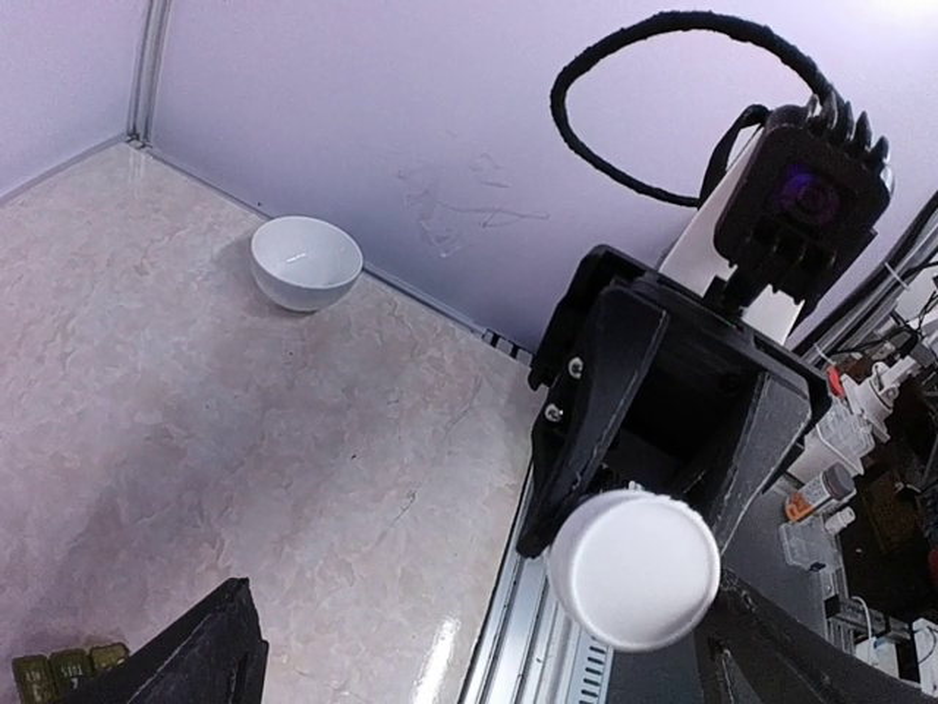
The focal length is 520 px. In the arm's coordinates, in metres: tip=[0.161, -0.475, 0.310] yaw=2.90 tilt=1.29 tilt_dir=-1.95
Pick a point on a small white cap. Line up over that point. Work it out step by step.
Small white cap: at (633, 561)
Spot straight below the gripper: below the picture
Error right in the picture ≈ 0.017 m
Error up in the picture ≈ 0.001 m
Picture right, in the arm's axes = (cos(yaw), sin(yaw)) = (cos(2.90), sin(2.90)) = (-0.971, 0.239)
Picture up, in the arm's axes = (-sin(yaw), cos(yaw)) = (-0.239, -0.971)
Move = error right × picture right + error up × picture up = 0.017 × (-0.971, 0.239) + 0.001 × (-0.239, -0.971) = (-0.017, 0.003) m
Target = tip + move = (0.161, -0.475) + (-0.017, 0.003) = (0.144, -0.472) m
Distance to move = √((-0.017)² + 0.003²) = 0.017 m
Lined up before moving (within 0.02 m)? 0.017 < 0.02, so yes
